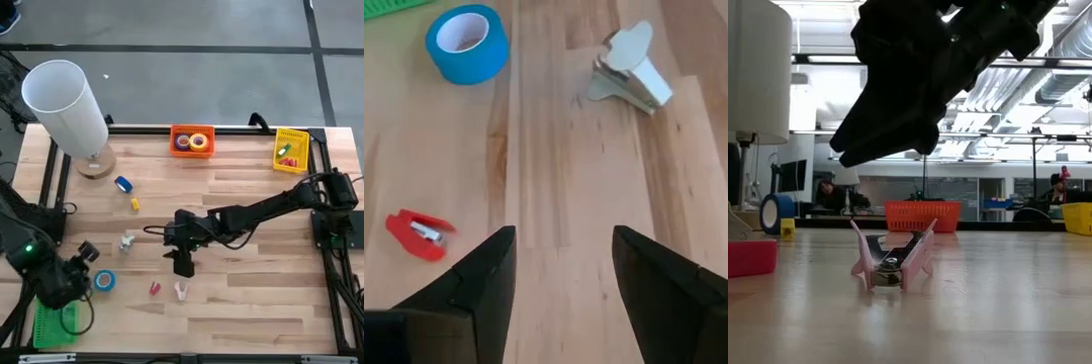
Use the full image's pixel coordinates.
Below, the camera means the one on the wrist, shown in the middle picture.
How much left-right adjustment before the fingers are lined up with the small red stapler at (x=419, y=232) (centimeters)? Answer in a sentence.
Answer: Measured left/right from the fingertips, the small red stapler at (x=419, y=232) sits 8.2 cm to the left.
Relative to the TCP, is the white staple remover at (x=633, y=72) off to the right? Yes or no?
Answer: yes
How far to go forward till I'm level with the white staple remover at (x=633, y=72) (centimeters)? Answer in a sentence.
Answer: The forward offset of the white staple remover at (x=633, y=72) from the gripper's fingertips along the tool axis is 10.9 cm.
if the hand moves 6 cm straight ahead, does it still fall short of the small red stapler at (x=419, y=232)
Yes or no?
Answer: yes
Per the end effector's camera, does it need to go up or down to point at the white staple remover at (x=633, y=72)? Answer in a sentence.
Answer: The gripper, to aim squarely at the white staple remover at (x=633, y=72), must move in the image up.
